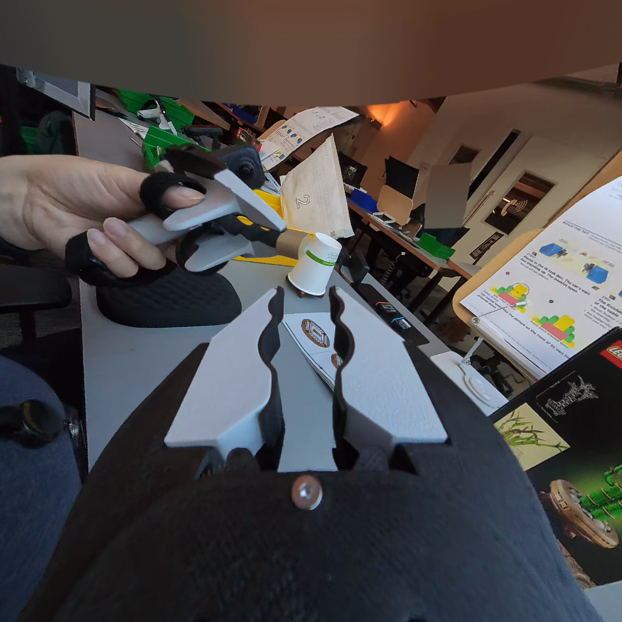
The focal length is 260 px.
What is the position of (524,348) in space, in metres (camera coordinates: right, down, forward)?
(0.385, 0.067, 0.472)

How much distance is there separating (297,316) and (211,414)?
0.433 m

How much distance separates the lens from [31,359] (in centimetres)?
31.3

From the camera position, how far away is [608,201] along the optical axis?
0.473 m

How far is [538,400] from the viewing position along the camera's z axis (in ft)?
1.198

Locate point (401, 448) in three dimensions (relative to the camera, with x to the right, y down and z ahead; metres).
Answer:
(0.022, 0.033, 0.062)

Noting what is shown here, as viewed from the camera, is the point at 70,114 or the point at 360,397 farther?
the point at 70,114

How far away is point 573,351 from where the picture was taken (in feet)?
1.440

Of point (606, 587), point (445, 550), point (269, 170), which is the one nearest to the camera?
point (445, 550)

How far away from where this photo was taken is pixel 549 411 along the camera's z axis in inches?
13.93

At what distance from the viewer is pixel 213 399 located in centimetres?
7.3

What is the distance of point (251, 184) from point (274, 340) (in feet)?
0.770

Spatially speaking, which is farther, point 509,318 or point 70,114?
point 70,114

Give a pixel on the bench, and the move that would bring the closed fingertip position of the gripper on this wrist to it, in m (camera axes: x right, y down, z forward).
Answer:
(134, 353), offset (-0.198, 0.061, 0.143)

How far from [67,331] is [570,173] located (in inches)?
206.17

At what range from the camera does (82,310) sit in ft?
1.010

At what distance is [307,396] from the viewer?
36.2cm

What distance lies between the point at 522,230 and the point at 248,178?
16.251ft
